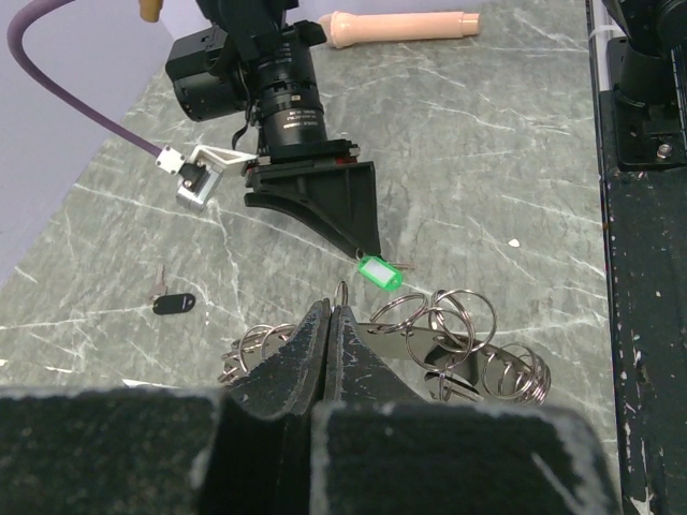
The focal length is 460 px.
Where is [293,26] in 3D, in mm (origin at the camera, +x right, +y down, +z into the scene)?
(-42, -194, 389)

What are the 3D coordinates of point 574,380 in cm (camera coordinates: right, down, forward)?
(16.9, 9.0, 33.2)

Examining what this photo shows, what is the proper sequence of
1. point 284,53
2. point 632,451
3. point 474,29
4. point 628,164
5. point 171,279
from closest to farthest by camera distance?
point 632,451 → point 284,53 → point 628,164 → point 171,279 → point 474,29

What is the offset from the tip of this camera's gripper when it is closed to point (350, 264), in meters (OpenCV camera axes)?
(0.010, -0.011, 0.307)

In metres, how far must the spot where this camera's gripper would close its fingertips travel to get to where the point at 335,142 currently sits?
0.268

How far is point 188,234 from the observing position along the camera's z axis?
1.826 ft

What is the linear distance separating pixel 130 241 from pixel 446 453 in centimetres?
61.6

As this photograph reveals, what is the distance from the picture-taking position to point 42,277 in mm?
595

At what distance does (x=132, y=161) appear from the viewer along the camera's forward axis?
69.0 cm

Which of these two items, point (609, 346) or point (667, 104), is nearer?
point (609, 346)

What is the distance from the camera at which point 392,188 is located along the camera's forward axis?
498mm

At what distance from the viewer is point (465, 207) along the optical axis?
0.454 metres

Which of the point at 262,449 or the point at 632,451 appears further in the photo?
the point at 632,451

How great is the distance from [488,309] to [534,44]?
1.234ft

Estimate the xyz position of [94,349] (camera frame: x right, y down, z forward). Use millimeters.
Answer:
(-264, 98, 495)

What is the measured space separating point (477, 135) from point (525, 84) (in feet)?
0.314

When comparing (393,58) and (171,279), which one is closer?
(171,279)

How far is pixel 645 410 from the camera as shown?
0.306 metres

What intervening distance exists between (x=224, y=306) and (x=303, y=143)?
19.0 centimetres

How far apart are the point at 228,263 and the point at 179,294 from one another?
0.061 m

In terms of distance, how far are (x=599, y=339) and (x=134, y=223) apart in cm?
54.0

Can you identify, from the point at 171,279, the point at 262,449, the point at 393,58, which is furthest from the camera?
the point at 393,58

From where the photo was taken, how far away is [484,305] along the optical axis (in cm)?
38.8

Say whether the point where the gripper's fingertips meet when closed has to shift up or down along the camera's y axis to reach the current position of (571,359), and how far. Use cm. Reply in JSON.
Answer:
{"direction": "down", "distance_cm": 5.8}

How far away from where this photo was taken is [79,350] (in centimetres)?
50.1

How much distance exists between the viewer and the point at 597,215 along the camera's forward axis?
40.4cm

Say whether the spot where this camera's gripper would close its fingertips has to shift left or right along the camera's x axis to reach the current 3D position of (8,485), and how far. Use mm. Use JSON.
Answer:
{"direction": "left", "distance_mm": 19}
